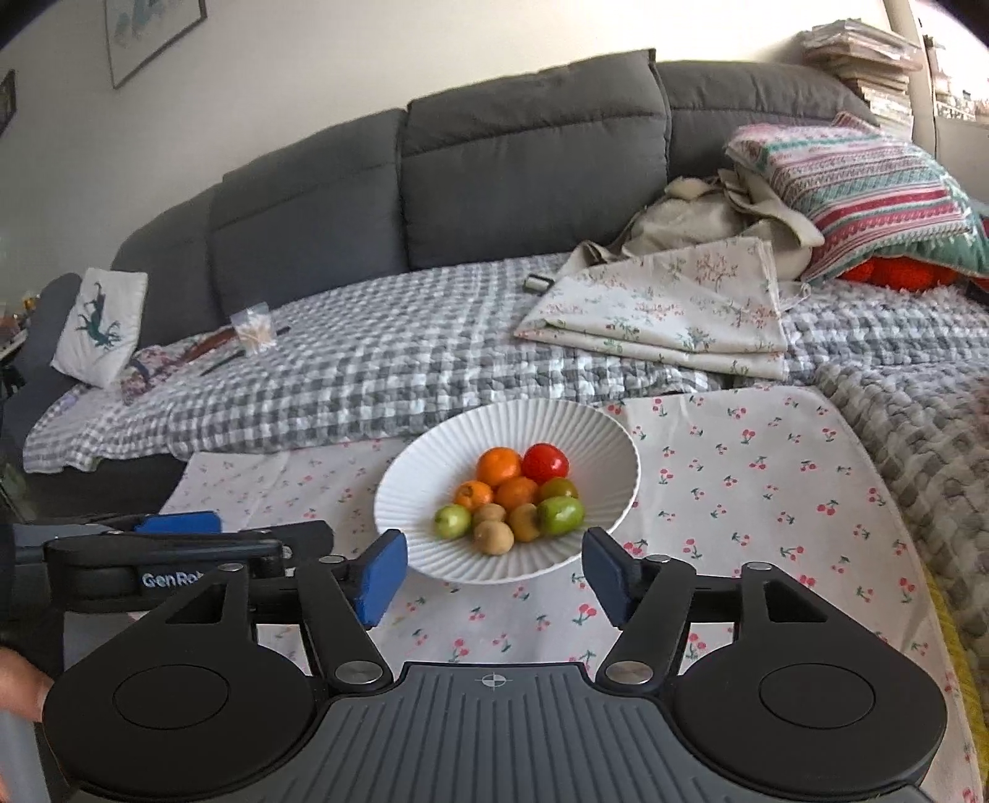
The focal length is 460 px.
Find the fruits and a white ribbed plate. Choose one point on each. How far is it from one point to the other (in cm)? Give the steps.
Fruits: at (510, 498), depth ~ 35.9 cm
White ribbed plate: at (433, 470), depth ~ 42.2 cm
Gap across the image ~ 7.1 cm
Depth gap = 42.2 - 35.9 = 6.3 cm
Straight-line distance = sqrt(gap across the image**2 + depth gap**2) = sqrt(7.1**2 + 6.3**2) = 9.5 cm
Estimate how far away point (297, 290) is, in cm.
101.7
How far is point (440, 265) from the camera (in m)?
0.948
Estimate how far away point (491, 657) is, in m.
0.279
